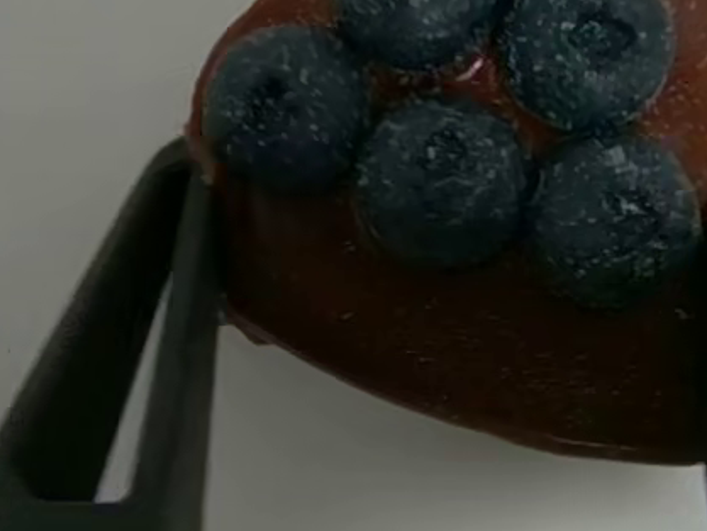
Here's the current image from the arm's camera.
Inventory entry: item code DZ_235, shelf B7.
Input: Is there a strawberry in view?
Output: No, there is no strawberry in view.
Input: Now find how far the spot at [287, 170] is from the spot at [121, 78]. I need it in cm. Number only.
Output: 5.2
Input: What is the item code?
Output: The item code is DZ_235.
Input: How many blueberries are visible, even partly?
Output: Five blueberries are visible.
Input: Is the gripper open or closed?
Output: The gripper is open, with its jaws apart on either side of the item.
